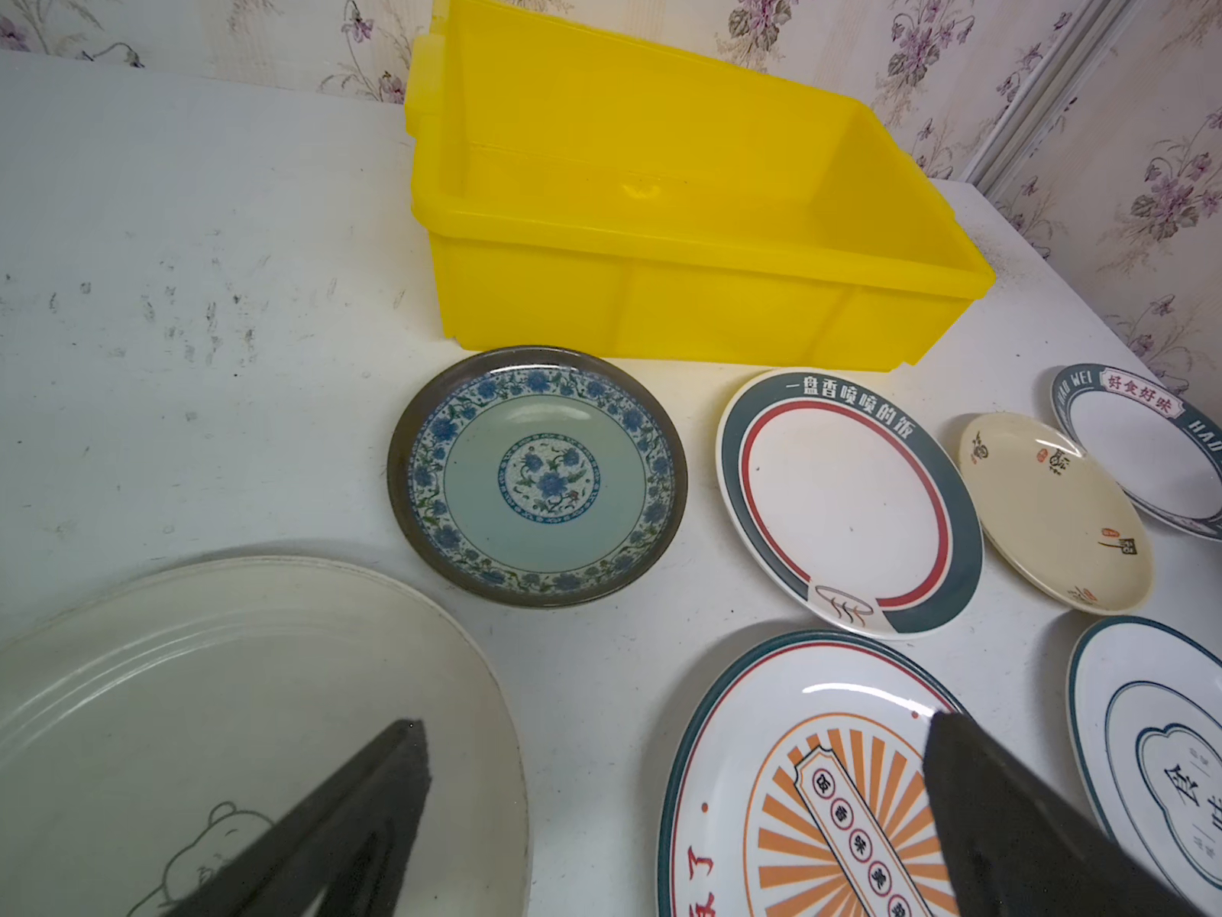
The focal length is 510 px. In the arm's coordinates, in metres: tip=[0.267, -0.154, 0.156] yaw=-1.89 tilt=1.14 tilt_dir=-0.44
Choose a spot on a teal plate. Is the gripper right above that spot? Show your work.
Teal plate: at (535, 469)
Spot straight below the gripper: (582, 821)
Offset right in the picture ~ -0.042 m
Offset up in the picture ~ 0.147 m
Picture right, in the arm's axes = (cos(yaw), sin(yaw)) = (cos(-1.89), sin(-1.89)) = (-0.314, -0.949)
Picture up, in the arm's axes = (-sin(yaw), cos(yaw)) = (0.949, -0.314)
Move = offset right * picture right + offset up * picture up = -0.042 * (-0.314, -0.949) + 0.147 * (0.949, -0.314) = (0.153, -0.006) m
Goal = tip + move = (0.267, -0.154) + (0.153, -0.006) = (0.420, -0.160) m
Distance to move = sqrt(0.153**2 + (-0.006)**2) = 0.153 m
Lined up (within 0.02 m)? 0.153 >= 0.02, so no
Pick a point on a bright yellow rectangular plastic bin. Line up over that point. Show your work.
Bright yellow rectangular plastic bin: at (667, 205)
Spot straight below the gripper: (582, 821)
Offset right in the picture ~ 0.028 m
Offset up in the picture ~ 0.425 m
Picture right, in the arm's axes = (cos(yaw), sin(yaw)) = (cos(-1.89), sin(-1.89)) = (-0.314, -0.949)
Picture up, in the arm's axes = (-sin(yaw), cos(yaw)) = (0.949, -0.314)
Move = offset right * picture right + offset up * picture up = 0.028 * (-0.314, -0.949) + 0.425 * (0.949, -0.314) = (0.395, -0.160) m
Goal = tip + move = (0.267, -0.154) + (0.395, -0.160) = (0.662, -0.314) m
Distance to move = sqrt(0.395**2 + (-0.160)**2) = 0.426 m
Already lined up (within 0.02 m)? 0.426 >= 0.02, so no
